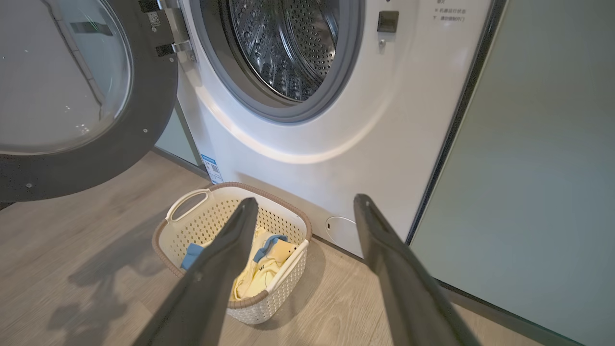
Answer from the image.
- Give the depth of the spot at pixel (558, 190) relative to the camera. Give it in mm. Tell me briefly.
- Looks like 250 millimeters.
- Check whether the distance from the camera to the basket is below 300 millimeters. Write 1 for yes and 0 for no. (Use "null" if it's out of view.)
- 0
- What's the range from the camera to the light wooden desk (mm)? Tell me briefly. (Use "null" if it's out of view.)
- null
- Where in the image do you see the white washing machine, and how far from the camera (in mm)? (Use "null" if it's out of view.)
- (375, 119), 329 millimeters
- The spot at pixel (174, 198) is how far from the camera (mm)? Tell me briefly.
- The spot at pixel (174, 198) sits about 783 millimeters away.
